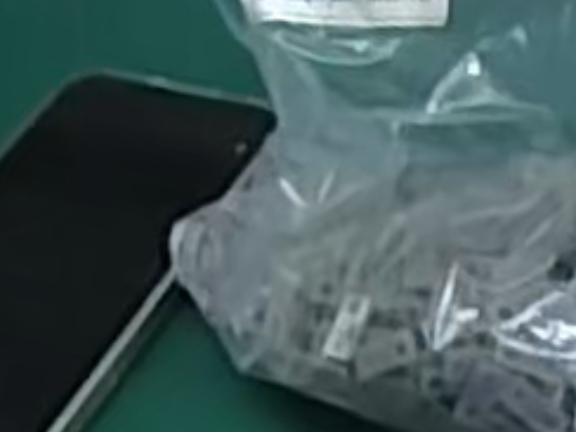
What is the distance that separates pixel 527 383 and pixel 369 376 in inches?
1.37

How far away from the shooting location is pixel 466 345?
359mm

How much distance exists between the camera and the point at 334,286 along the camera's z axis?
376 mm

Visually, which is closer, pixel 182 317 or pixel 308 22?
pixel 308 22

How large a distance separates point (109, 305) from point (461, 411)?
104 mm

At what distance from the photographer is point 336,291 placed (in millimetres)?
376

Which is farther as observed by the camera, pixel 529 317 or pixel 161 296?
pixel 161 296

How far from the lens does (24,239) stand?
1.468 ft

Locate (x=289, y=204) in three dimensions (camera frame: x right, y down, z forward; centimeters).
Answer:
(0.0, -0.3, 37.0)

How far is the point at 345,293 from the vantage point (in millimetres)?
375

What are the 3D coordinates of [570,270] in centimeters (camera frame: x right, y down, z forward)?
(6.3, 1.2, 36.9)

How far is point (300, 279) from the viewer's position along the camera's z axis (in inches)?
14.81

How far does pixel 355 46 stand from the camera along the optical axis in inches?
13.08

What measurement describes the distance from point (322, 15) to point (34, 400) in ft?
0.413

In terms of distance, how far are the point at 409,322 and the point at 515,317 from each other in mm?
23

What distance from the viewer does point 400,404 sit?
36.9cm

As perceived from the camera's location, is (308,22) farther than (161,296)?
No

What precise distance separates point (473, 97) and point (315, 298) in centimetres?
6.3

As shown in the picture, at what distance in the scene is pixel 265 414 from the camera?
406mm

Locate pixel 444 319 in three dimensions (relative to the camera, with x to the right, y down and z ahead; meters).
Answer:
(0.034, 0.023, 0.360)

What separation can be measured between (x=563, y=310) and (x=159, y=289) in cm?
11.1
